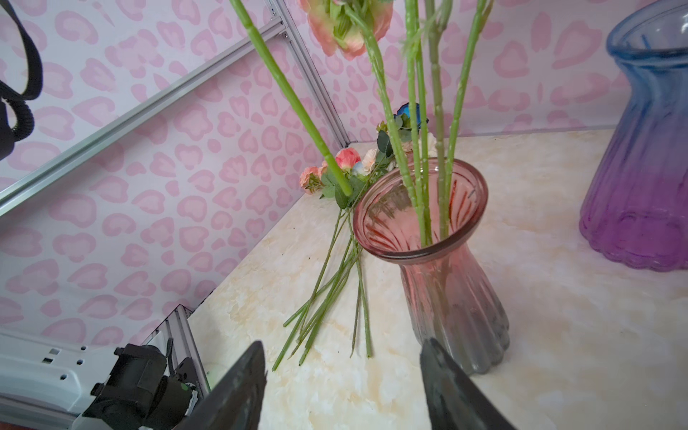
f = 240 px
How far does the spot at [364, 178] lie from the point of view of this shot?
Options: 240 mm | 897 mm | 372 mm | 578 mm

578 mm

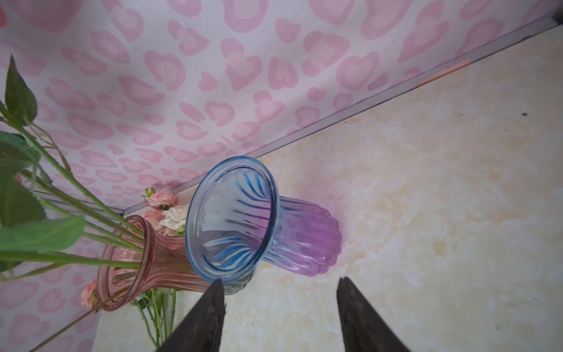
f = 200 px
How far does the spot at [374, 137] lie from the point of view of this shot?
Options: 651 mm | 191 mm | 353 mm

353 mm

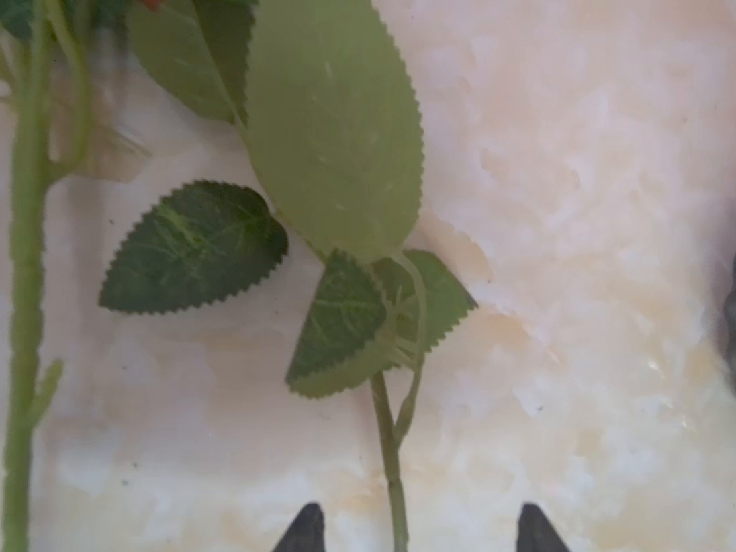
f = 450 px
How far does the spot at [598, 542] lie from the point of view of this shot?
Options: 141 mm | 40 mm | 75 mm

141 mm

